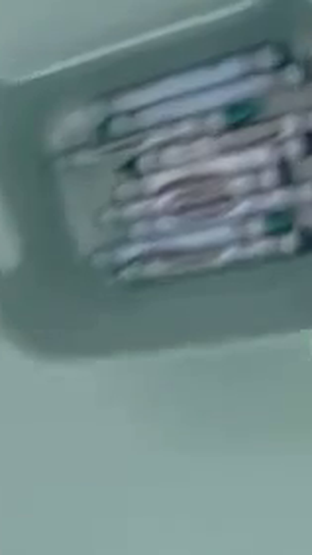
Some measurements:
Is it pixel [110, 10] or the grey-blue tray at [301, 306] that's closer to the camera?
Should be the grey-blue tray at [301, 306].
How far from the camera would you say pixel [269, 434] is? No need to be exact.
27 centimetres or so.
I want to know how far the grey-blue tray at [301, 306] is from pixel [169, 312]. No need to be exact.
Approximately 6 centimetres.
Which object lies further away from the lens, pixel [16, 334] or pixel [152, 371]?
Looks like pixel [152, 371].
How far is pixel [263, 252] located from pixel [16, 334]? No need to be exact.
Best guess: 10 centimetres.
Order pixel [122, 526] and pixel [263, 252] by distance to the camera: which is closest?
Pixel [263, 252] is closer.
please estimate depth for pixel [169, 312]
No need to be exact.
Close to 24 centimetres.
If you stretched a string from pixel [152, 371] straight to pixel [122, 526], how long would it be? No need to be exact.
Just about 9 centimetres.
